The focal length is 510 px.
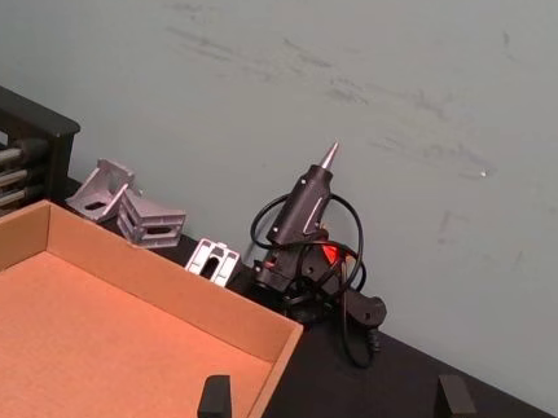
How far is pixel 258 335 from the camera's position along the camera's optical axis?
33.9 cm

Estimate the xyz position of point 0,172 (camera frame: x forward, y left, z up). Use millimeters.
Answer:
(335, 175, 22)

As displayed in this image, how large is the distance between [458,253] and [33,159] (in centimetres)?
30.9

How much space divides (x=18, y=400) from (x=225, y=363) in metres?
0.120

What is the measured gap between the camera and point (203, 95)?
426 millimetres

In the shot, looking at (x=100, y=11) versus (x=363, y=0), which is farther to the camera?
(x=100, y=11)

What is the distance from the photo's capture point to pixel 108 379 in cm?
29.1

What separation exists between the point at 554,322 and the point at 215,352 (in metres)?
0.259

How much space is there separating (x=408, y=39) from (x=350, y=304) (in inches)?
7.68

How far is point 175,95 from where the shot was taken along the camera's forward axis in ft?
1.426

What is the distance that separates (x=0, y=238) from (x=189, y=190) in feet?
0.536

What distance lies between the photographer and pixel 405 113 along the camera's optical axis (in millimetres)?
372

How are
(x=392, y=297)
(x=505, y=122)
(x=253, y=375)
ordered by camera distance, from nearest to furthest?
(x=253, y=375)
(x=505, y=122)
(x=392, y=297)

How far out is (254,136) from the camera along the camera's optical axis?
420 mm

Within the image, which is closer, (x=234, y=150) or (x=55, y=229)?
(x=55, y=229)

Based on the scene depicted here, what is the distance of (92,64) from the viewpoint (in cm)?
45.5

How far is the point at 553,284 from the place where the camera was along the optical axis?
368 mm

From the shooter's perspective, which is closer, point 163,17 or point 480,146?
point 480,146

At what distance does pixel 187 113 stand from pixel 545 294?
12.65 inches

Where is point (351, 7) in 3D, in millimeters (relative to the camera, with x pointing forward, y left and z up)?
(365, -52, 142)

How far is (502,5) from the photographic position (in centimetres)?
33.0

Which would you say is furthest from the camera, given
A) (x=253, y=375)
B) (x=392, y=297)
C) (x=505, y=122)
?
(x=392, y=297)

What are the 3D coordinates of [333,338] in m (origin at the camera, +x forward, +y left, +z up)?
(0.392, -0.043, -0.101)
